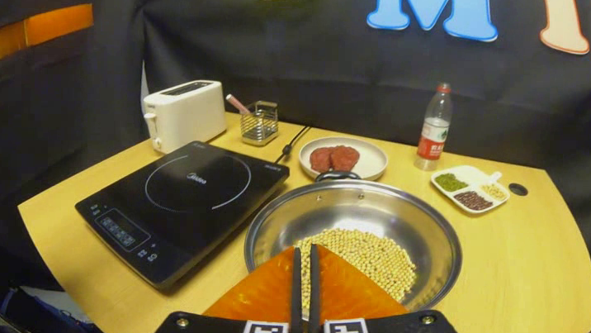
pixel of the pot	(353, 241)
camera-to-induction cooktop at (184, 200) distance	0.412m.
